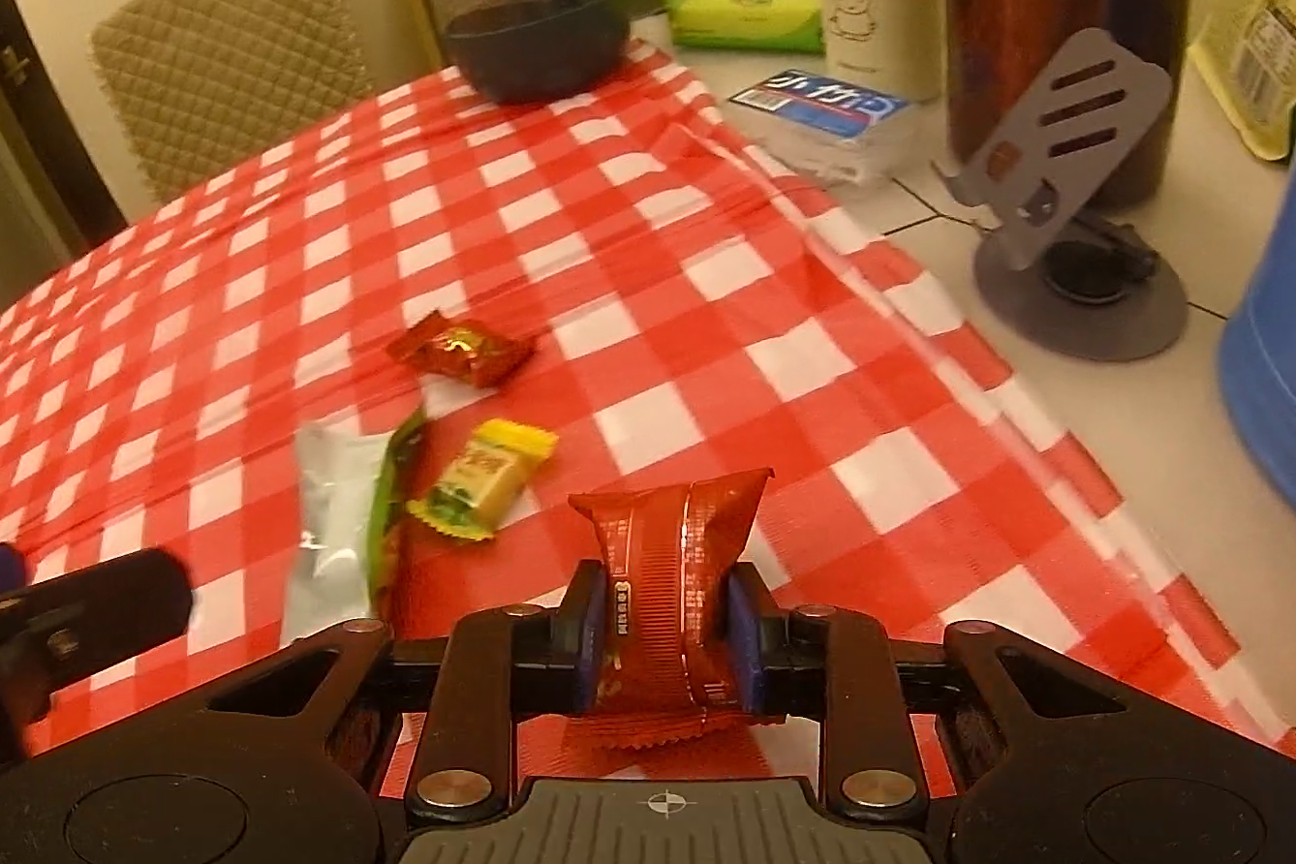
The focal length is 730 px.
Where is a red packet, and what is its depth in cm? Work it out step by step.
Pixel: (669, 541)
Endpoints: (671, 486), (682, 738)
Size in pixels = √((682 - 671)² + (738 - 486)²) = 252 px
Physical size ≈ 4.9 cm
Distance from the camera = focal length · physical size / size in pixels = 730 · 4.9 / 252 = 14.2 cm
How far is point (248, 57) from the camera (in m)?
0.889
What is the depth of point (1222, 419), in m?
0.189
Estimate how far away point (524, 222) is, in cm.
33.3
